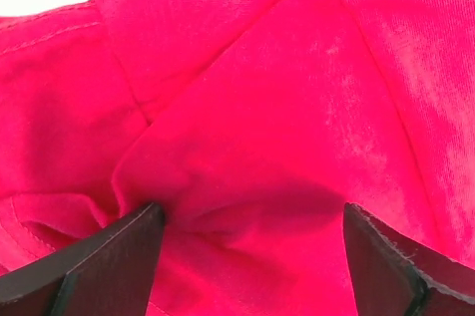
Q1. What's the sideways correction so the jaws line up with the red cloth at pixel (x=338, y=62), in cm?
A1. 3.1 right

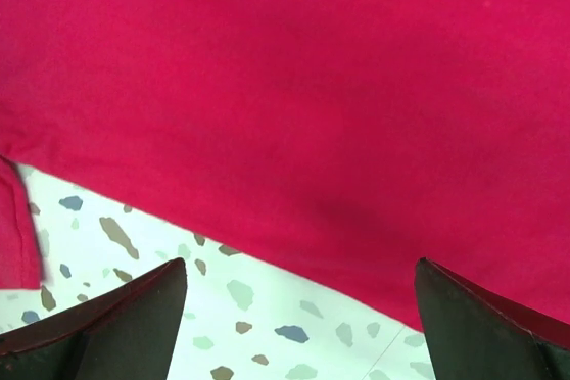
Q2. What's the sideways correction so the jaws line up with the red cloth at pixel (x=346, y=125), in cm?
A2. 2.1 right

